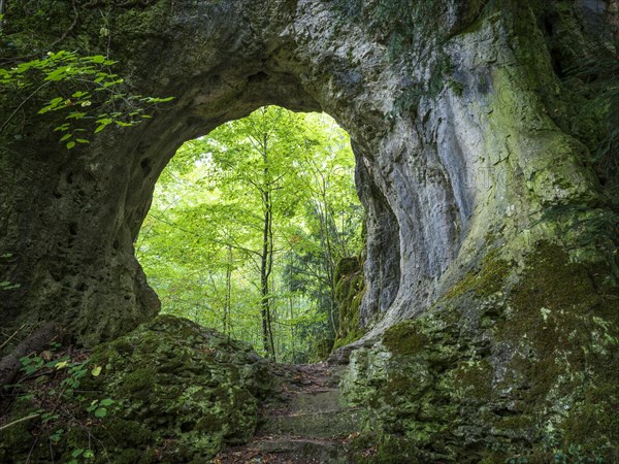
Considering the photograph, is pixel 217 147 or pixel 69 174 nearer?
pixel 69 174

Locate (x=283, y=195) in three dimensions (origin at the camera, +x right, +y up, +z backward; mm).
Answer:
(-855, 1190, -13672)

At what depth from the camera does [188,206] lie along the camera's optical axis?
581 inches

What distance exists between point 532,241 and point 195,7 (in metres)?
6.88

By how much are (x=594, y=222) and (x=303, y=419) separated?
353cm

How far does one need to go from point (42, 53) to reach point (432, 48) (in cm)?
571

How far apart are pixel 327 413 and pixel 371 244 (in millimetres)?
6880

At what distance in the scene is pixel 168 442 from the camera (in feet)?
13.2

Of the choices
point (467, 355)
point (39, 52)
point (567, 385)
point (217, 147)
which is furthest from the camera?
point (217, 147)

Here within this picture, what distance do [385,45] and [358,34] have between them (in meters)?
0.58

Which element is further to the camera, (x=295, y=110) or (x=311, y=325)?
(x=311, y=325)

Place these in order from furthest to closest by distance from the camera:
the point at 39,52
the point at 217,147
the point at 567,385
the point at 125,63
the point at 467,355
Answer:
the point at 217,147 > the point at 125,63 > the point at 39,52 > the point at 467,355 > the point at 567,385

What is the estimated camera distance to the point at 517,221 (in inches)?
185

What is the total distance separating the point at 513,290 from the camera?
13.6ft

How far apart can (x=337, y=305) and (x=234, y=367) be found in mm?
9412

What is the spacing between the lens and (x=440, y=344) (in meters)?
4.27

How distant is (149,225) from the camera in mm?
15023

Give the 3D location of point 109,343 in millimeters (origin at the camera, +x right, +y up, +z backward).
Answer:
(-2243, -1258, -4727)

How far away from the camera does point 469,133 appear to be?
19.4 feet

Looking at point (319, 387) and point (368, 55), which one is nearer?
point (319, 387)

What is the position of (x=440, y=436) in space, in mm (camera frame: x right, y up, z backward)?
(1183, -1857, -3814)

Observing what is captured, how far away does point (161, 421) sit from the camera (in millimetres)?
4141

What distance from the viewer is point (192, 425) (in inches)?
166
